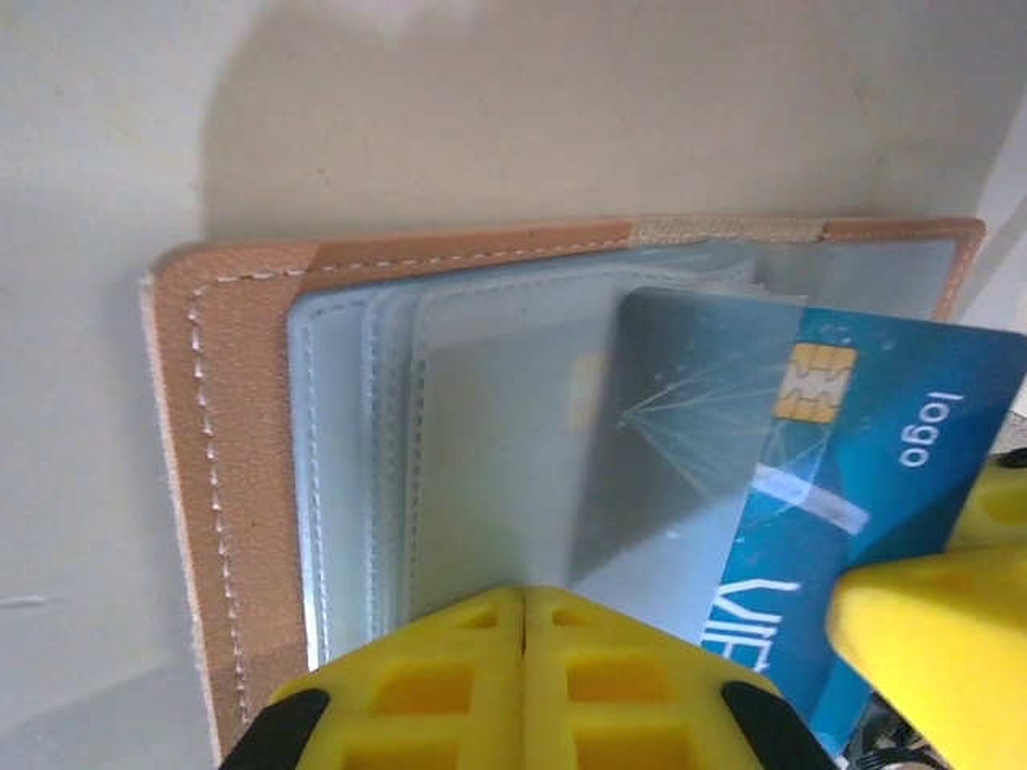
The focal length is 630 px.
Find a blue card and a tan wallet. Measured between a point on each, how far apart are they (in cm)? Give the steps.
Blue card: pixel (875, 482), depth ≈ 9.3 cm
Tan wallet: pixel (241, 482), depth ≈ 6.4 cm
Offset in the image plane ≈ 8.2 cm
Depth offset = 9.3 − 6.4 = 2.9 cm
Total distance = √(offset in the image plane² + depth offset²) = √(8.2² + 2.9²) = 8.7 cm
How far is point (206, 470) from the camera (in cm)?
6.2
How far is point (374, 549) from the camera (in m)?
0.073
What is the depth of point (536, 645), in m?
0.072
